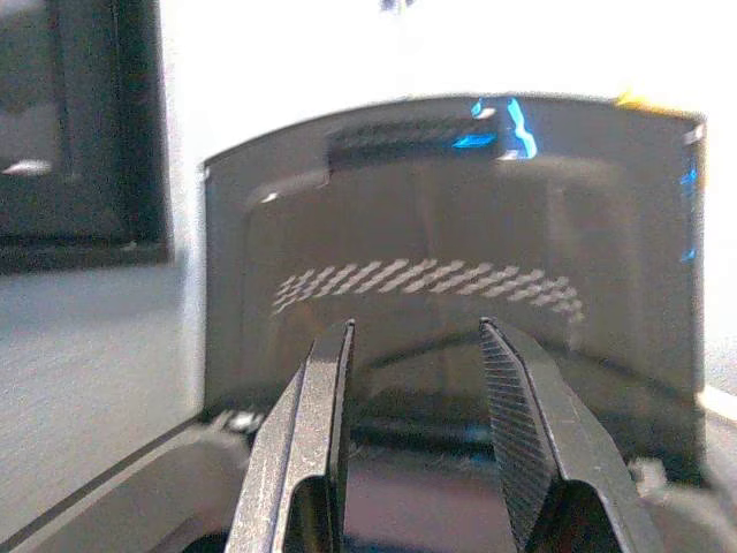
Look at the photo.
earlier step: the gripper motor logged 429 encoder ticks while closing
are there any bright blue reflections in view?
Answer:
yes, there are a few
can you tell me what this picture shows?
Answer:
two gripper fingers point toward a dark, see-through raised panel that looks like an open lid, with a pale wall behind it and a black-framed object on the left.
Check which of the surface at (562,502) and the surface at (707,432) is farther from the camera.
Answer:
the surface at (707,432)
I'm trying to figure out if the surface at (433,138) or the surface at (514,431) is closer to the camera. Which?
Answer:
the surface at (514,431)
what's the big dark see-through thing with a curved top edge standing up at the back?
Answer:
looks like a raised lid
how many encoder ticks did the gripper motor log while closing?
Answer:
it logged 429 encoder ticks.
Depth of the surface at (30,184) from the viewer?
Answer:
about 18.3 inches
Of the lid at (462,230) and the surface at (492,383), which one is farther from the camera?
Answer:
the lid at (462,230)
